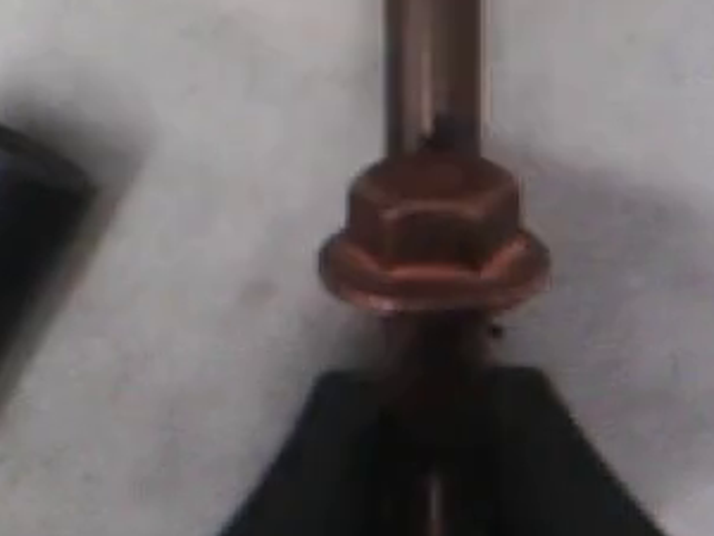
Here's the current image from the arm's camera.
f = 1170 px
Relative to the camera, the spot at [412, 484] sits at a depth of 107 mm.
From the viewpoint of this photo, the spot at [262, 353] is 128 mm away.
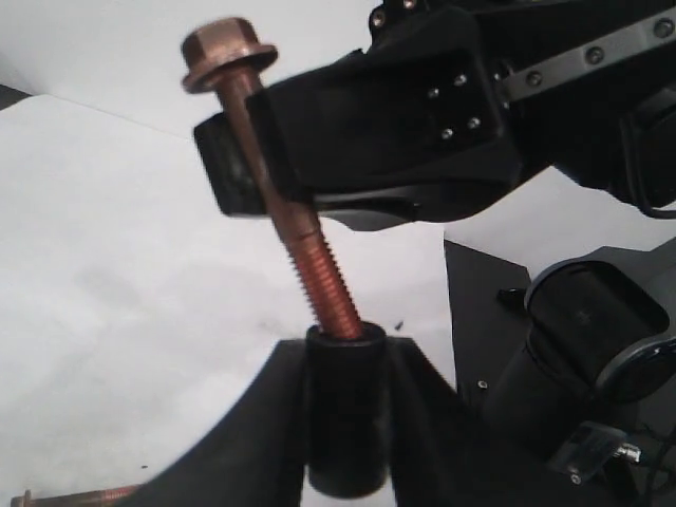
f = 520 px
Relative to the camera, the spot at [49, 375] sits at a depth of 359 mm.
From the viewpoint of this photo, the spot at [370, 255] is 594 mm away.
